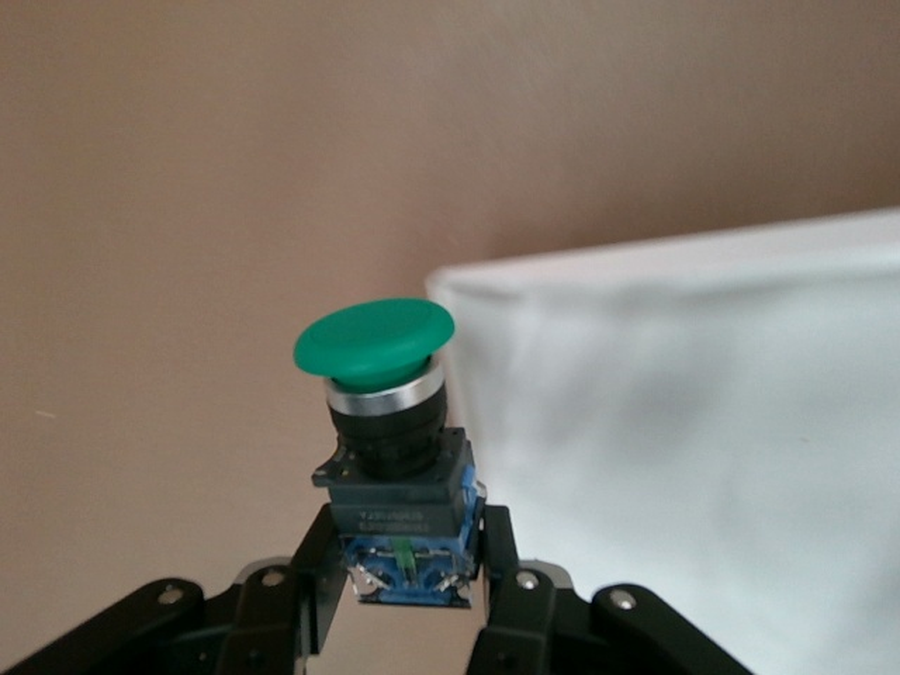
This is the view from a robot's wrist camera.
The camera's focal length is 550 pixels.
> How wide does the hand have to open to take the green-capped button?
a: 8.2 cm
b: 17.4 cm
c: 3.9 cm
d: 1.8 cm
c
